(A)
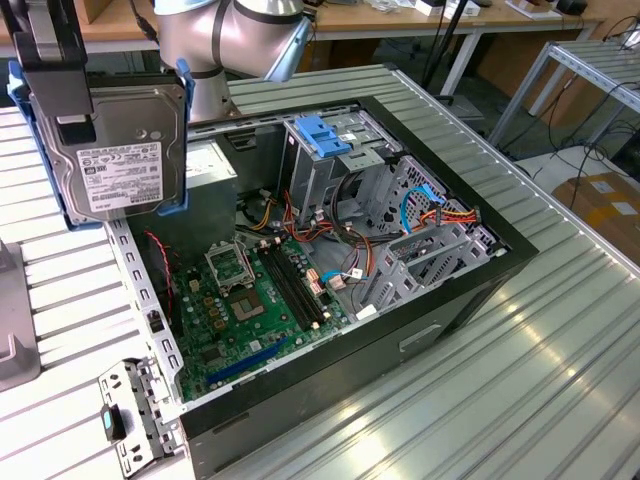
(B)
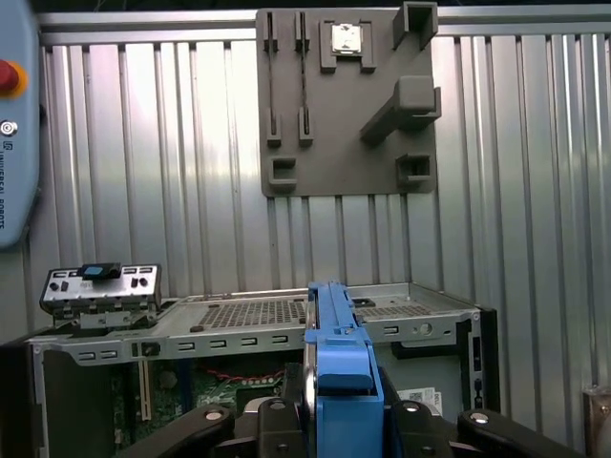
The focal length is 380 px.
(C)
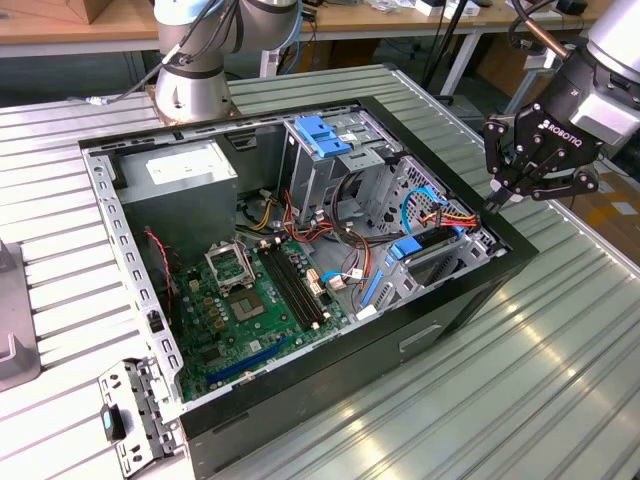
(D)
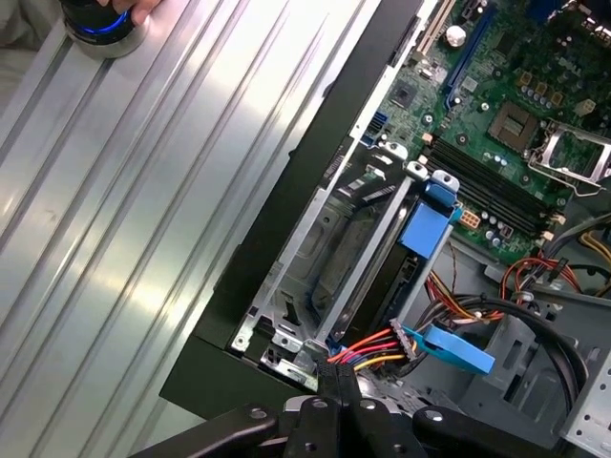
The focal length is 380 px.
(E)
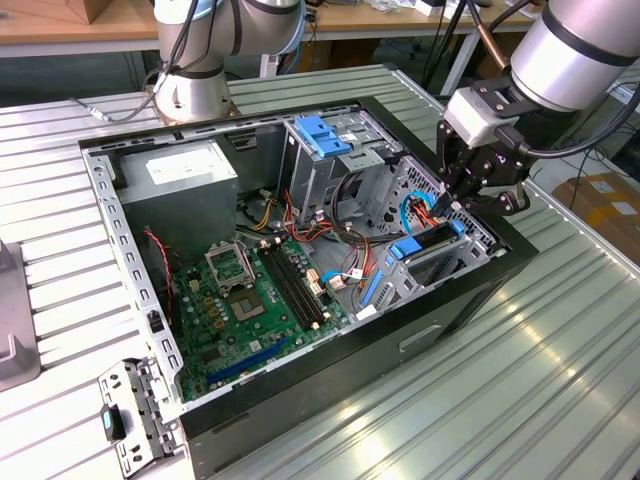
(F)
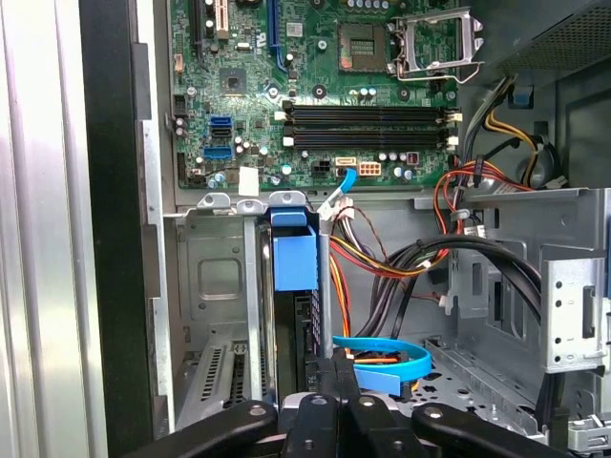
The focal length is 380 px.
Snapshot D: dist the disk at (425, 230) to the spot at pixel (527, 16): 30.3 cm
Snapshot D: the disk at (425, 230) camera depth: 21.6 cm
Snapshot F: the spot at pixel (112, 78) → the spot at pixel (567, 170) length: 39.2 cm
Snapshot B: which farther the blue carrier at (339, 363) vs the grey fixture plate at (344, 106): the grey fixture plate
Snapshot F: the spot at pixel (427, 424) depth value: 10.2 cm
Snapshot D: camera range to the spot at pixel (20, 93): 34.3 cm
